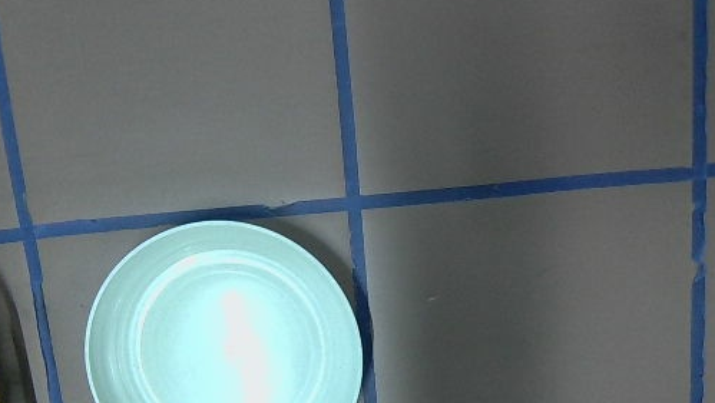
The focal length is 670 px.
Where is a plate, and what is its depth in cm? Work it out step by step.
Pixel: (222, 342)
Edge pixels: (92, 311), (357, 397)
Span in the image = sqrt((357 - 92)^2 + (397 - 311)^2) = 279 px
Actual span ≈ 19.4 cm
Depth = focal length * actual span / span in the image = 670 * 19.4 / 279 = 46.6 cm
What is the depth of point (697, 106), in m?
0.448
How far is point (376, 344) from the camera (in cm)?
48.7
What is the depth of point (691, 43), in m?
0.440
